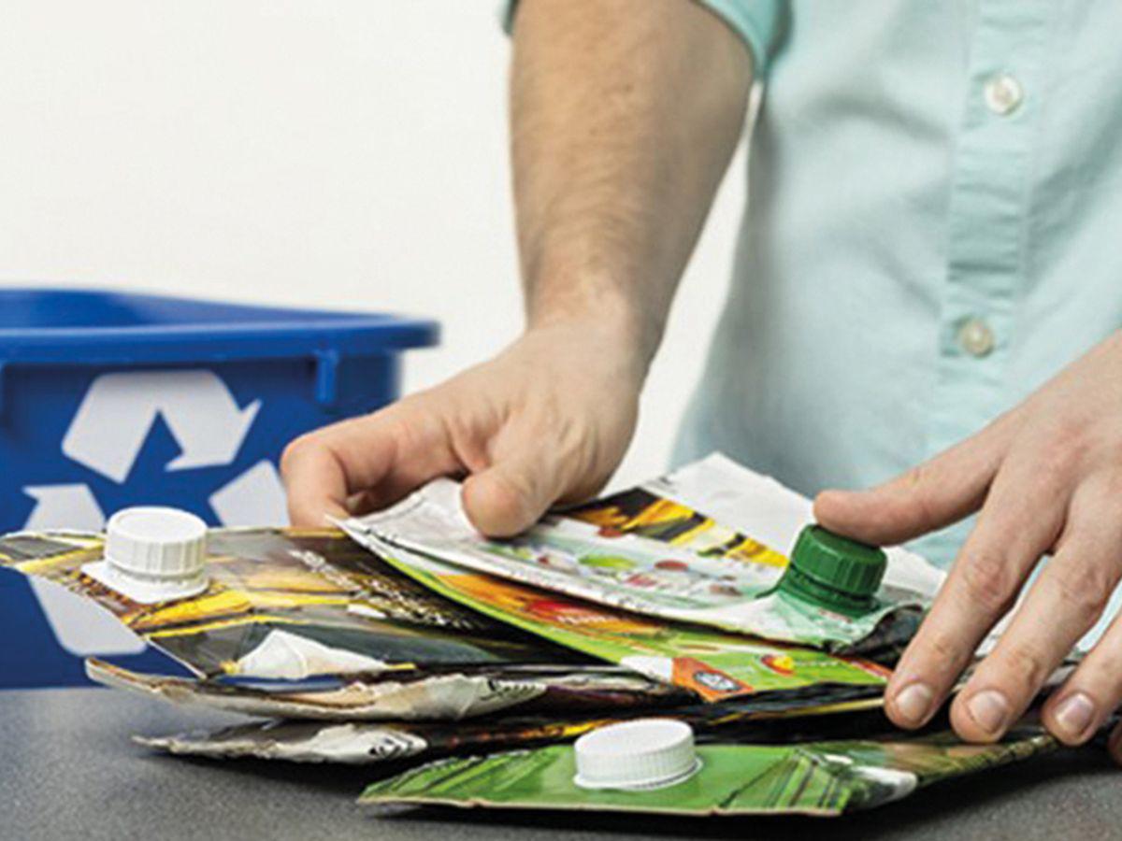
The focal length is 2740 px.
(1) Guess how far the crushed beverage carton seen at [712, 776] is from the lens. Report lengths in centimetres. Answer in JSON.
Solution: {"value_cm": 76}
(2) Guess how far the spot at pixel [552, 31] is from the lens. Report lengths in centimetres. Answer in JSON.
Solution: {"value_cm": 126}
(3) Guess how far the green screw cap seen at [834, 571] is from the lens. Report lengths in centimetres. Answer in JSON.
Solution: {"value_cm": 88}
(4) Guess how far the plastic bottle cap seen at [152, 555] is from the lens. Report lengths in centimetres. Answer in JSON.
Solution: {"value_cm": 82}
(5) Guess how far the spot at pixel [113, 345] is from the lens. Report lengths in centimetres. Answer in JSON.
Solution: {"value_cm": 127}
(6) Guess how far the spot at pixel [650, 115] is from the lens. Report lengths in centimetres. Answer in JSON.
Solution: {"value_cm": 121}
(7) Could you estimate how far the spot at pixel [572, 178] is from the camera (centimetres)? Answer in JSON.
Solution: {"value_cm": 121}
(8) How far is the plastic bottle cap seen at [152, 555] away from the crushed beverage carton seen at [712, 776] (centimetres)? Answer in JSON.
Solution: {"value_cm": 19}
